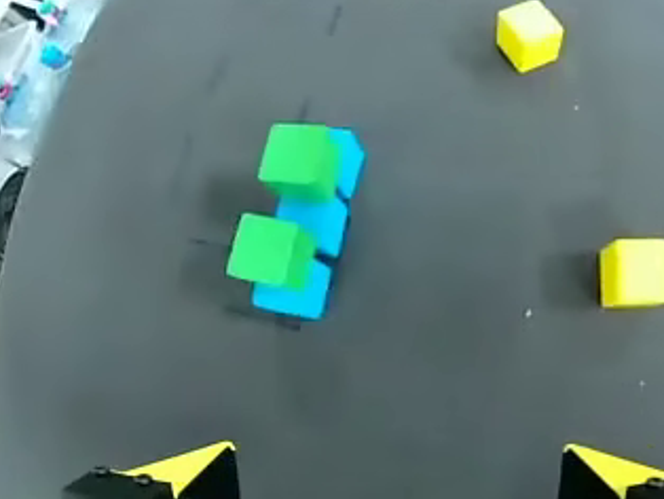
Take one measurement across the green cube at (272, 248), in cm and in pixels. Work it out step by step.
Real size ~ 2.9 cm
Endpoints: (265, 283), (279, 221)
Size in the image = sqrt((279 - 265)**2 + (283 - 221)**2) = 64 px
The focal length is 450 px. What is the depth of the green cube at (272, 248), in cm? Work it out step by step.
Depth = focal length * real size / size in the image = 450 * 2.9 / 64 = 20.4 cm
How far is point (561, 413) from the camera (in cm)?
22.1
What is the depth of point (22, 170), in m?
0.807
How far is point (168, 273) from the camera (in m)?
0.268
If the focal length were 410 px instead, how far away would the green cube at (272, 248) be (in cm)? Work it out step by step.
Depth = focal length * real size / size in the image = 410 * 2.9 / 64 = 18.6 cm
